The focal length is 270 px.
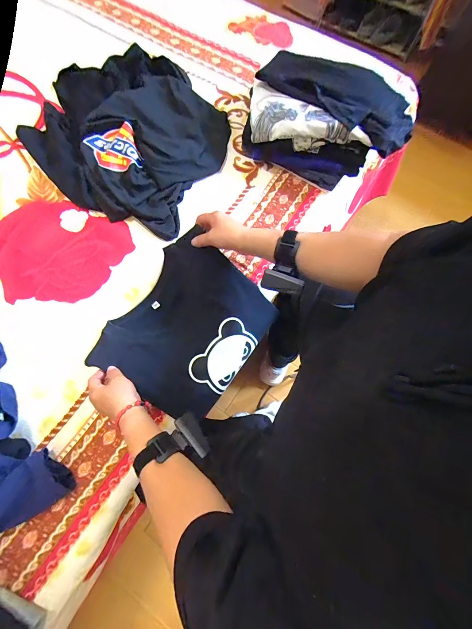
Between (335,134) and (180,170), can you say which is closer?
(335,134)

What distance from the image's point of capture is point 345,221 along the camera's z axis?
0.805 metres

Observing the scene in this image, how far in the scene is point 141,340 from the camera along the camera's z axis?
518 millimetres

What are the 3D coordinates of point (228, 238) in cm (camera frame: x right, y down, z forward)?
(-1.2, -12.8, 44.5)

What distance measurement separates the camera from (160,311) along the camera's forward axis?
53.8 cm

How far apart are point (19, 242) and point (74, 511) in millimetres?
584

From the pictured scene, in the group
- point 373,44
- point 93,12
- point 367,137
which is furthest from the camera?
point 373,44

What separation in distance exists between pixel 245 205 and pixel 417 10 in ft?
5.222

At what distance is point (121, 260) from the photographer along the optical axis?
0.612 meters

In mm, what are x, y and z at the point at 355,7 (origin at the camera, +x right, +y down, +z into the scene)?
(672, -1732, 1493)

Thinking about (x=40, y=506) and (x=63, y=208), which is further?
(x=63, y=208)

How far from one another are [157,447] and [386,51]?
2308 mm

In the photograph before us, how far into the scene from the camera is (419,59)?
165.2cm

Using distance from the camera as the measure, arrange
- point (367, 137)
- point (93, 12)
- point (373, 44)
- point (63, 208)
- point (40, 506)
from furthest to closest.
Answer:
point (373, 44) → point (93, 12) → point (63, 208) → point (367, 137) → point (40, 506)

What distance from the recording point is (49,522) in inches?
18.26

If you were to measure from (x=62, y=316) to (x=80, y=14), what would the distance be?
97.6 centimetres

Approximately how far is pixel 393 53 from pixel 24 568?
257.3 centimetres

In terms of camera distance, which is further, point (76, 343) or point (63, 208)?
point (63, 208)

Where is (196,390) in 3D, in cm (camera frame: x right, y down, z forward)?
(-8.0, 15.3, 53.2)

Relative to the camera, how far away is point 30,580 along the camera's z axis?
44.0cm

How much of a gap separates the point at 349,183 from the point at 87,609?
144.9cm

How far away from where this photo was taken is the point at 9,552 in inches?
17.64

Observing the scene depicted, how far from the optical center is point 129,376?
0.496 m
